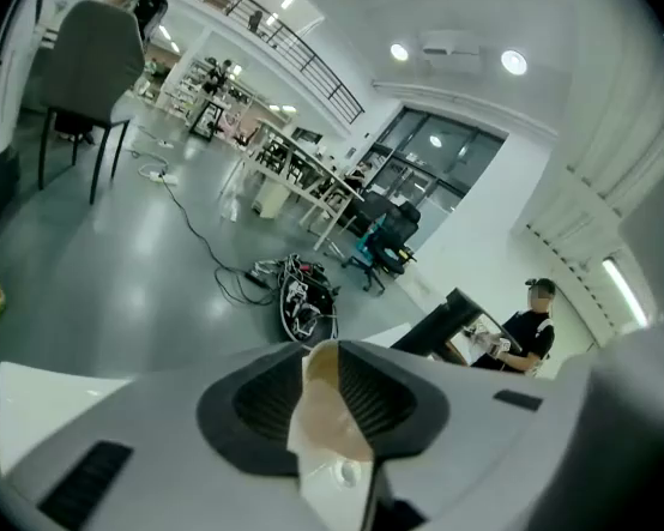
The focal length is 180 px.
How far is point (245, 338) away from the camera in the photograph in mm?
629

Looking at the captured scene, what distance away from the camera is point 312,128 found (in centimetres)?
540.0

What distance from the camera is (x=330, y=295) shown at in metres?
1.061

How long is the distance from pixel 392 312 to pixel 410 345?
6.573 ft

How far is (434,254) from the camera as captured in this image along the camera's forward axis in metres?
3.287

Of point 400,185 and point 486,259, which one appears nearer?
point 486,259

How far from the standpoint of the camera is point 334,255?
6.968 feet

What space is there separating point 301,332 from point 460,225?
11.852 feet

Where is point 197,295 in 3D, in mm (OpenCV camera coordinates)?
(-525, 126, 597)

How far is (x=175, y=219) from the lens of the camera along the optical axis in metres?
0.753

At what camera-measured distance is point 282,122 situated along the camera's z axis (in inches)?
204.42

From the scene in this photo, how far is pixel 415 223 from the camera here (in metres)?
2.102

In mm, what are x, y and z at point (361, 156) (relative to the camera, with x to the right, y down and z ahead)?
(912, -3213, 4778)

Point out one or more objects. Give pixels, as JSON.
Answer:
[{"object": "bowl", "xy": [323, 416]}]

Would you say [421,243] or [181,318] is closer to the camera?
[181,318]

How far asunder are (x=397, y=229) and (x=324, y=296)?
4.798 ft

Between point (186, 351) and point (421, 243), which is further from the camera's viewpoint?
point (421, 243)

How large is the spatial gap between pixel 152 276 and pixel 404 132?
19.954 ft
